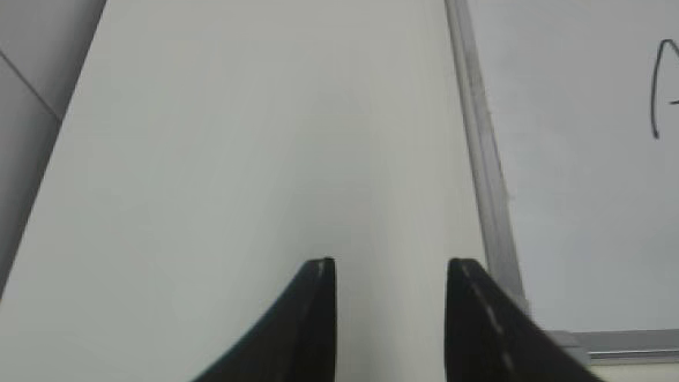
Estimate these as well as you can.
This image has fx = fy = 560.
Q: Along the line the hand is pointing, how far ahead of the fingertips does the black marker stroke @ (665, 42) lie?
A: 37.9 centimeters.
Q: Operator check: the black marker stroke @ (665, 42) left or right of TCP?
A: Right.
